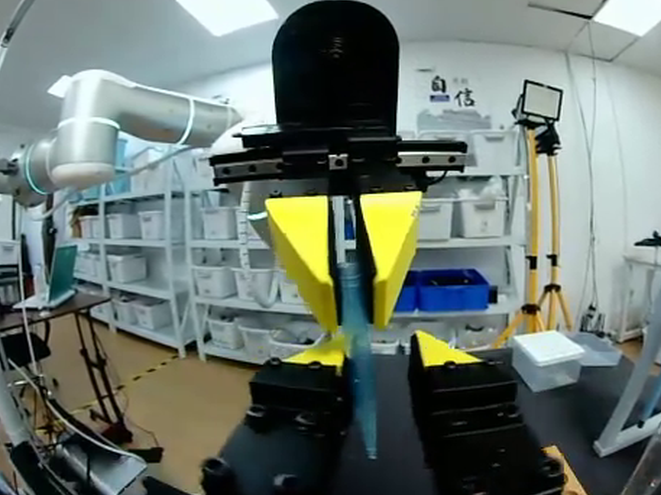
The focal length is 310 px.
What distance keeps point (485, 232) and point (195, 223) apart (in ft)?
7.35

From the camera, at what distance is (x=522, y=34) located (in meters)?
1.69

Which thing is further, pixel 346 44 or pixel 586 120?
pixel 586 120

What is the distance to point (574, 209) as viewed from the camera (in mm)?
1858

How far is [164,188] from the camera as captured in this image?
223.4 cm

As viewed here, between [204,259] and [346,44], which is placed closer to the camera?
[346,44]

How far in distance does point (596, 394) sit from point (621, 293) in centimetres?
253.1

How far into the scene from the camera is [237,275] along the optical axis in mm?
2077

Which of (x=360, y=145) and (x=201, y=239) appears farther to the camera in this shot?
(x=201, y=239)

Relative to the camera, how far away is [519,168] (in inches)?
58.31

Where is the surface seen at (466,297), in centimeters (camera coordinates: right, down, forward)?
(75.8, 29.5, 159.3)

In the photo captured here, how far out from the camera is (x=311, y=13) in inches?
4.83

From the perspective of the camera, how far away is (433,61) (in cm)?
209.4

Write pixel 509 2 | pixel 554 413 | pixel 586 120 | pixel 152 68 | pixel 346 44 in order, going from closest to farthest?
pixel 346 44 → pixel 554 413 → pixel 509 2 → pixel 586 120 → pixel 152 68

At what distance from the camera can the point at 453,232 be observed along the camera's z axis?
5.632 ft

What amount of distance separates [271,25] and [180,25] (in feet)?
2.62

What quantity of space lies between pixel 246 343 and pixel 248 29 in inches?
96.56

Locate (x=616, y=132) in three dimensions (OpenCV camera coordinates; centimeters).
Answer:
(250.6, -100.0, 166.4)

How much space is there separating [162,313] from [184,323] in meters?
0.44

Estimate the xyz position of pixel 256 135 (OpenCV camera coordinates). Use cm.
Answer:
(-4.0, -5.6, 14.7)

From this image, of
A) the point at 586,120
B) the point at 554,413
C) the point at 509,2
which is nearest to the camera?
the point at 554,413

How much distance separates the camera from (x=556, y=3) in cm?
118.1

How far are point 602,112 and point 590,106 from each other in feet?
0.46
